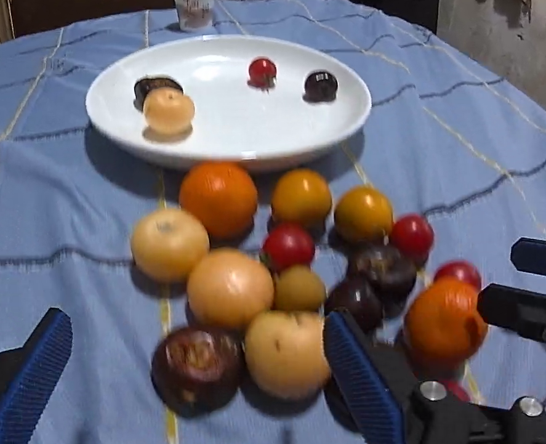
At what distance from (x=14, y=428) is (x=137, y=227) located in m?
0.144

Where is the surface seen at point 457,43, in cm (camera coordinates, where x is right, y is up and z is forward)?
(96.6, 85.9, 158.5)

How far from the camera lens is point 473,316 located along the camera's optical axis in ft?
0.528

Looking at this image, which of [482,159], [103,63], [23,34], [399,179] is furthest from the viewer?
[23,34]

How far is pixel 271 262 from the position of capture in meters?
0.203

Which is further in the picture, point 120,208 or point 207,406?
point 120,208

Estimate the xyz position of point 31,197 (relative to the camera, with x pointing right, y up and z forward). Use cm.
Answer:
(-17.9, 1.8, 24.2)

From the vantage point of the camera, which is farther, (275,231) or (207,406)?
(275,231)

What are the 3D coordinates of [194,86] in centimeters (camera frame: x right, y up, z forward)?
(-7.8, 14.1, 37.0)

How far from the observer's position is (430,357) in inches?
6.42

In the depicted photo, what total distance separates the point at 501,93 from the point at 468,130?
0.514ft

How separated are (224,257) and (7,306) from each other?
132 mm

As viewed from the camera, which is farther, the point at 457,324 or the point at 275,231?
the point at 275,231

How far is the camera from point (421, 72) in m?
0.477

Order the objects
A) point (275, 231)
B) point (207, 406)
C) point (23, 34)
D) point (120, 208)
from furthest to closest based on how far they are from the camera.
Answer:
point (23, 34), point (120, 208), point (275, 231), point (207, 406)

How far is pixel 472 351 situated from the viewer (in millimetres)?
163

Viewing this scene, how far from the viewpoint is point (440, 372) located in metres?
0.172

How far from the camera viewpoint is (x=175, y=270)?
19.0cm

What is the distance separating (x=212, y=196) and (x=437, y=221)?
164 mm

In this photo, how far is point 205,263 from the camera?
186 mm

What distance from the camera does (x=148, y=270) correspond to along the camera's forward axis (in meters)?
0.192

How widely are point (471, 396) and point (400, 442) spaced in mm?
139

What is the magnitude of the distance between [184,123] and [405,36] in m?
0.496
